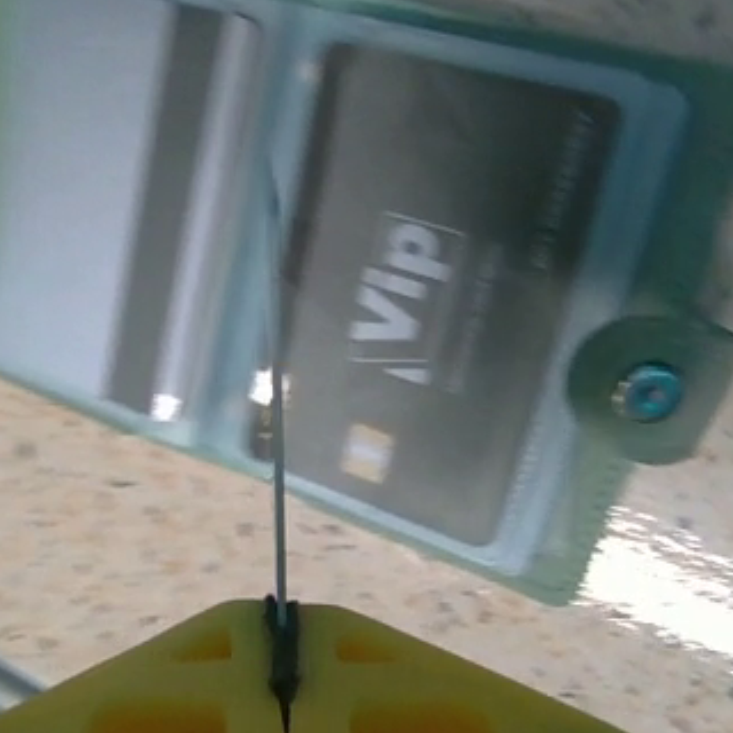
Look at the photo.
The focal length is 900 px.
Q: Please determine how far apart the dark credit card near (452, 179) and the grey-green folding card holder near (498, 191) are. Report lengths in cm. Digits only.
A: 0.8
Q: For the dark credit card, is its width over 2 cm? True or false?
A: true
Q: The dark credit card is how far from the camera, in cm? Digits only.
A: 16.0
